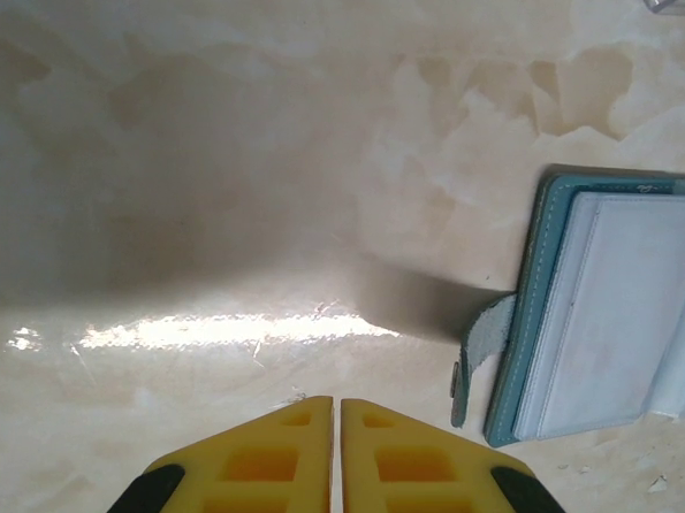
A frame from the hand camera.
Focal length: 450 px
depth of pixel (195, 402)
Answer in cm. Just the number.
12.8
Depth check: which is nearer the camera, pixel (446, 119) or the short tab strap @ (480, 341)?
pixel (446, 119)
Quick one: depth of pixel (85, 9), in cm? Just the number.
9.0
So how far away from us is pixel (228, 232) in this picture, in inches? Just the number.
4.5
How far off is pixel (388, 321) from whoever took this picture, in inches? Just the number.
5.6
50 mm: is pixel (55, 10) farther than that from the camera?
Yes
